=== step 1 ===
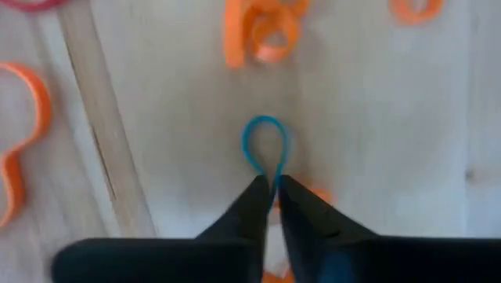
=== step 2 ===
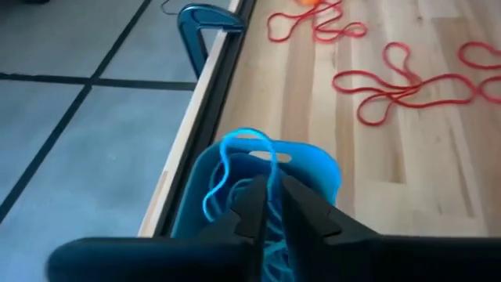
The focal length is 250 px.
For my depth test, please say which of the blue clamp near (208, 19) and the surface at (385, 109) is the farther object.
the blue clamp near (208, 19)
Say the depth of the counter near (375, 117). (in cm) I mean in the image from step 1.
11.8 cm
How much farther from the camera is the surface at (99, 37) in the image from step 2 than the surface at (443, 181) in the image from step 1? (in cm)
182.9 cm
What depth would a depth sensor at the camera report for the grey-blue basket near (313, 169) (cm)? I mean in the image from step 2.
18.8 cm
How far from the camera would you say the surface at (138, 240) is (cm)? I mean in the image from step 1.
3.5 cm
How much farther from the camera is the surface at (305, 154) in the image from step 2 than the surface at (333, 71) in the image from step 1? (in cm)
7.7 cm
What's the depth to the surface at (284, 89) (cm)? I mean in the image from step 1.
10.8 cm
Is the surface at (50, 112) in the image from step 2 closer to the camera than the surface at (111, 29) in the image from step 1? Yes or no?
no
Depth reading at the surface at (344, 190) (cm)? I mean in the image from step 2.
22.3 cm
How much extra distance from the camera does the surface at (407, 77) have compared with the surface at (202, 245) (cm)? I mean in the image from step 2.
24.5 cm
